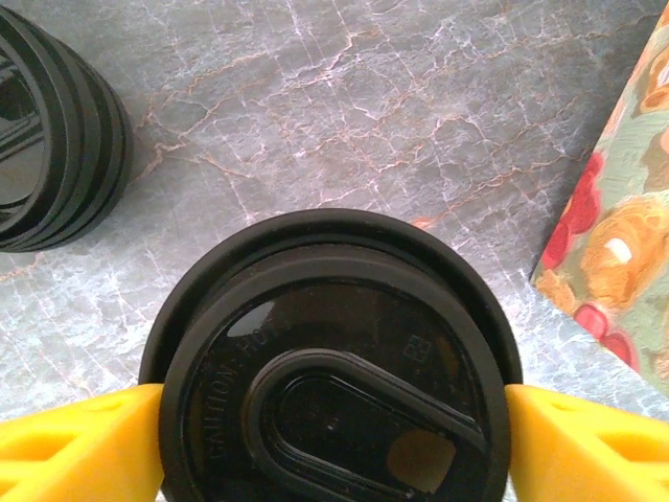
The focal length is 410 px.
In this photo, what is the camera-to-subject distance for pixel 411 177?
7.95 inches

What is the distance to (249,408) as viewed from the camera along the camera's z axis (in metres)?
0.085

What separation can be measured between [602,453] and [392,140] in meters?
0.163

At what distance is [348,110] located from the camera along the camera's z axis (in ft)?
0.653

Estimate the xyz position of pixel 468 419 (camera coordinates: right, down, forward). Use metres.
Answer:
(0.029, 0.035, 0.086)

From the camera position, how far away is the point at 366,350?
89mm

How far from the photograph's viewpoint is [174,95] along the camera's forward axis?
0.641 feet

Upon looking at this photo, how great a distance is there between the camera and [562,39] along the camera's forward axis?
20.1 centimetres

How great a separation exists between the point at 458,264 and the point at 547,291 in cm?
11.8

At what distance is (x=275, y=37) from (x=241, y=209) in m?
0.084

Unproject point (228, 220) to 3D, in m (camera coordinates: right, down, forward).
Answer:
(-0.049, -0.015, 0.199)

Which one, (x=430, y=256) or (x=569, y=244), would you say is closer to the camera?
(x=430, y=256)

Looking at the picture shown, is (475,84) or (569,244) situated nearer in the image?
(569,244)

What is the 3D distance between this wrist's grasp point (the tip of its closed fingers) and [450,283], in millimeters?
39

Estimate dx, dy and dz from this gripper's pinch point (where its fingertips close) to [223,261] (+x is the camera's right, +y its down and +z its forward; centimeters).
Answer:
(-2.6, -3.2, 0.3)

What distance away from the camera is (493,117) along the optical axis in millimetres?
202

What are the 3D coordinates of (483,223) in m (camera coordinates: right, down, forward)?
(0.077, -0.014, 0.204)

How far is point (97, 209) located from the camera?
0.553 feet

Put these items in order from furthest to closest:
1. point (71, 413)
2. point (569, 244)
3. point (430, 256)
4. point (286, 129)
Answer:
point (286, 129), point (569, 244), point (430, 256), point (71, 413)

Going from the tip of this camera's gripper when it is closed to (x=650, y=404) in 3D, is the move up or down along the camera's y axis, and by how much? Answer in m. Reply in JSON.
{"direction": "down", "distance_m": 0.045}

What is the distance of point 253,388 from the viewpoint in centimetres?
8.6

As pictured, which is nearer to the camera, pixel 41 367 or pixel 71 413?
pixel 71 413

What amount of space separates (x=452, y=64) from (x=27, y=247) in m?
0.203

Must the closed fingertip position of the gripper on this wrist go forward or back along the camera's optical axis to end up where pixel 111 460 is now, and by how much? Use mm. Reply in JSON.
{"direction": "back", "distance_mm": 23}

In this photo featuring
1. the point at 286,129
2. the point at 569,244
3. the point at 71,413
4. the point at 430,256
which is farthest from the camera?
the point at 286,129

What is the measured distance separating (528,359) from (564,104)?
5.10 inches

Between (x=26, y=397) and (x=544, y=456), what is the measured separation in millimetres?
228
